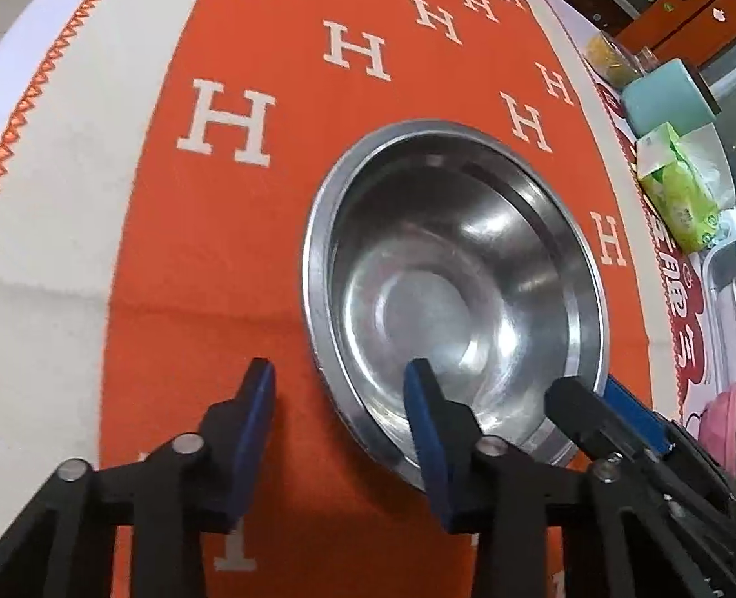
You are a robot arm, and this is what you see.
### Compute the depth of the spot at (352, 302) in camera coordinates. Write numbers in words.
fifteen centimetres

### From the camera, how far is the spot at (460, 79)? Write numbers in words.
twenty-three centimetres

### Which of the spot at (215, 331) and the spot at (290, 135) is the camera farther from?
the spot at (290, 135)

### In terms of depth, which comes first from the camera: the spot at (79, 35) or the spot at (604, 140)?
the spot at (79, 35)

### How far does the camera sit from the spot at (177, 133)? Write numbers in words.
fourteen centimetres

